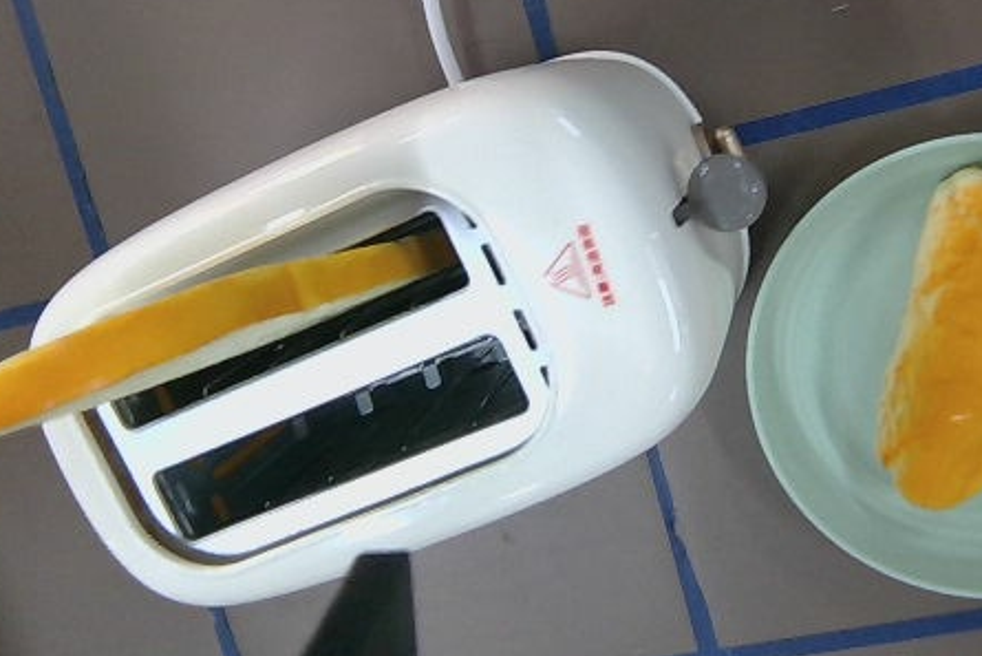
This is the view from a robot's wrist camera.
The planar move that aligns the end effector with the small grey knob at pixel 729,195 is 14 millimetres right and 41 millimetres up.
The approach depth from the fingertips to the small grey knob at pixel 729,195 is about 158 millimetres.
